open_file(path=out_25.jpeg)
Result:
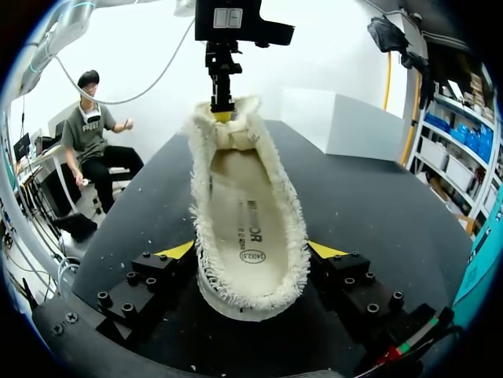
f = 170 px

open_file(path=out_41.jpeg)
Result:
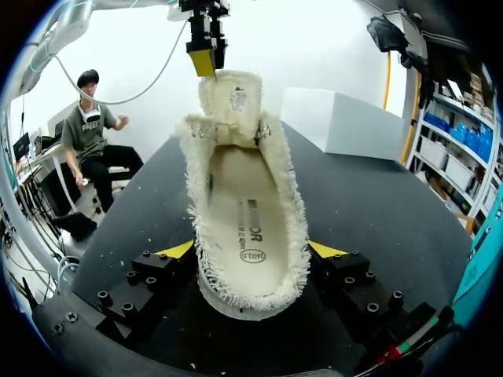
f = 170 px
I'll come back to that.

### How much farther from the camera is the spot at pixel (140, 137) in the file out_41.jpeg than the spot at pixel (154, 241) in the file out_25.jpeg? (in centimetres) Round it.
123cm

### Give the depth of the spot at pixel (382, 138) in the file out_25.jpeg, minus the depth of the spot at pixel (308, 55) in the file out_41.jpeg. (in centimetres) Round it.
-78cm

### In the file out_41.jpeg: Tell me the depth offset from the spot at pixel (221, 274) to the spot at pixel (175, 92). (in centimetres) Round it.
about 112cm

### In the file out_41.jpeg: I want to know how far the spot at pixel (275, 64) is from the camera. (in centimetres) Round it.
about 117cm

